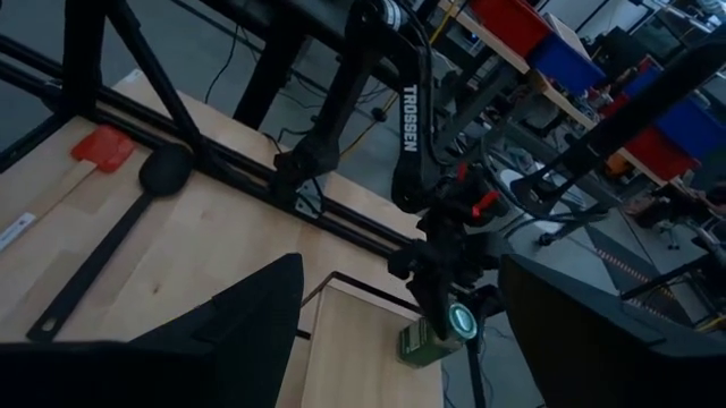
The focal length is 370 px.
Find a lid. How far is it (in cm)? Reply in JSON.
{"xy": [462, 319], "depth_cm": 43.5}
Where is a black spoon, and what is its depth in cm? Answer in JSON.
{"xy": [165, 171], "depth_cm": 60.6}
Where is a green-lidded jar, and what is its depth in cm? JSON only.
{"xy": [424, 349], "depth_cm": 44.9}
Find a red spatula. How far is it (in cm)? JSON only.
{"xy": [102, 152], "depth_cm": 58.5}
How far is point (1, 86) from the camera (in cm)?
57.8
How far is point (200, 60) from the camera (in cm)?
217.0
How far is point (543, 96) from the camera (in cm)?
230.6
